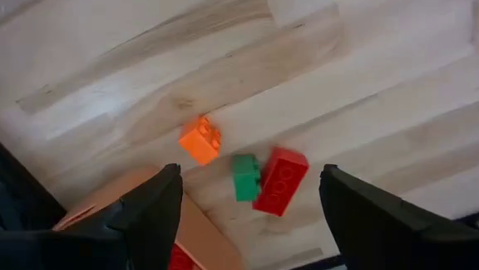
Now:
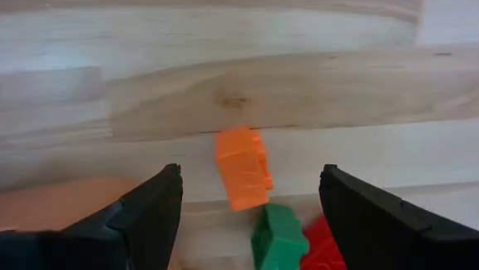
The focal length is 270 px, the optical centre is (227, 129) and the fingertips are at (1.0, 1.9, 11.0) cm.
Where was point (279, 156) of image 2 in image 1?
[227, 125]
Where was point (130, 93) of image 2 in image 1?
[127, 120]
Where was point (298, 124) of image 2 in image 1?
[229, 102]
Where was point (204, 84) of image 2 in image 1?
[163, 101]
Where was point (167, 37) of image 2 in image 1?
[132, 84]
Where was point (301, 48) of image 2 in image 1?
[208, 59]
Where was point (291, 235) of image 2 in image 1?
[247, 170]
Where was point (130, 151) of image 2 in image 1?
[141, 151]
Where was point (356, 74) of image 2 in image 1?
[250, 59]
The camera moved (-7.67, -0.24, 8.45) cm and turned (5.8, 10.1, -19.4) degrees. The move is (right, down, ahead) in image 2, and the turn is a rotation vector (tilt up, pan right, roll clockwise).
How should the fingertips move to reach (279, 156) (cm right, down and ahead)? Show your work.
In image 1: (227, 125)
Lens distortion: small
Without the rotation = (227, 125) rotated by (-5.8, -10.1, 19.4) degrees = (176, 144)
Disparity in x = 176 - 279 = -103 px
Pixels from centre = 176 - 227 = -51 px
Depth = (focal length · move right - pixels from centre · move ahead) / disparity = (270 · (-7.67) - (-51) · 8.45) / (-103) = (-2070.9 - (-430.95)) / (-103) = -1639.95 / (-103) = 15.9 cm
Right of the camera = (x - centre x) · depth / focal length = (279 - 227) · 15.9 / 270 = 3.1 cm
Down from the camera = (y - centre y) · depth / focal length = (156 - 129) · 15.9 / 270 = 1.6 cm
Offset = (right, down, depth) - fingertips = (3.1, 1.6, 15.9) - (1.0, 1.9, 11.0) = (2.1, -0.3, 4.9) cm
Is that point where the fingertips would close? no
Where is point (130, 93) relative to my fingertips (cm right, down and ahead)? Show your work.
In image 1: (127, 120)
Lens distortion: small
Without the rotation = (127, 120) rotated by (-5.8, -10.1, 19.4) degrees = (75, 103)
Disparity in x = 75 - 130 = -55 px
Pixels from centre = 75 - 227 = -152 px
Depth = (focal length · move right - pixels from centre · move ahead) / disparity = (270 · (-7.67) - (-152) · 8.45) / (-55) = (-2070.9 - (-1284.4)) / (-55) = -786.5 / (-55) = 14.3 cm
Right of the camera = (x - centre x) · depth / focal length = (130 - 227) · 14.3 / 270 = -5.1 cm
Down from the camera = (y - centre y) · depth / focal length = (93 - 129) · 14.3 / 270 = -1.9 cm
Offset = (right, down, depth) - fingertips = (-5.1, -1.9, 14.3) - (1.0, 1.9, 11.0) = (-6.1, -3.8, 3.3) cm
Is that point where the fingertips would close? no
